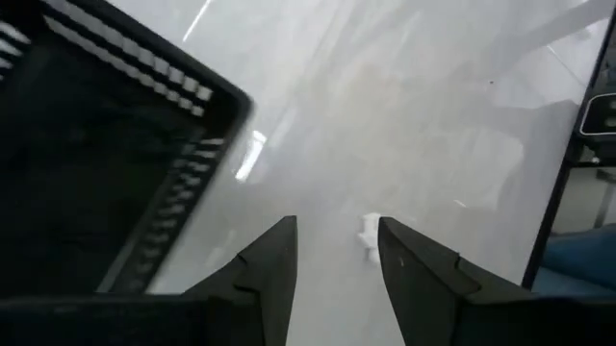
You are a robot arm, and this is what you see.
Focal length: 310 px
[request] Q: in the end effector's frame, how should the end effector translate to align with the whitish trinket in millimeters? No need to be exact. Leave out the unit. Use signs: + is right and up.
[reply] [32, -56]
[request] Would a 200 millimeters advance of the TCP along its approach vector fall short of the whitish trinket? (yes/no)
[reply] no
